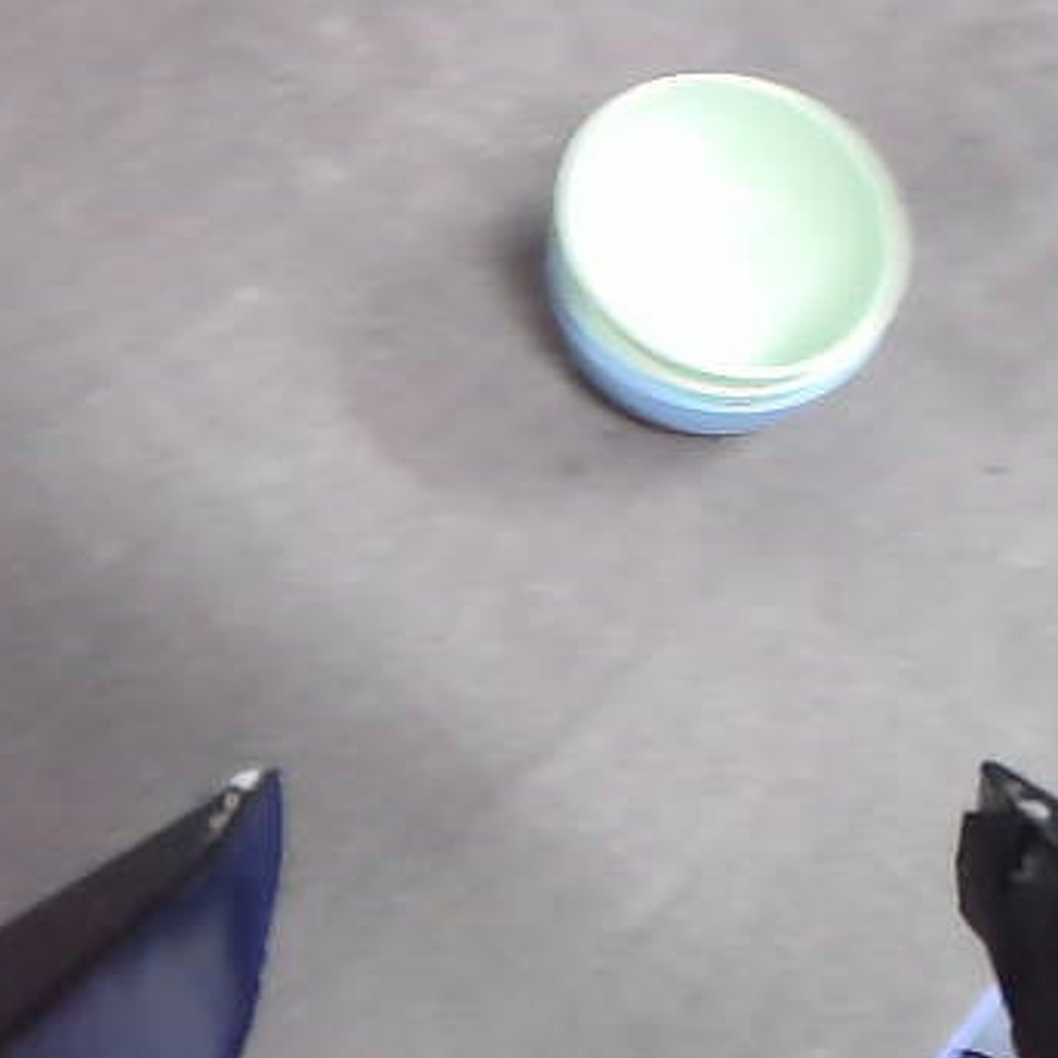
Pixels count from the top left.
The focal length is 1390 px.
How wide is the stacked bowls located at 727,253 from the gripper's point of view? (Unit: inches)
6.0
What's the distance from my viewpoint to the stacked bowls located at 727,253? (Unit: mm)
625
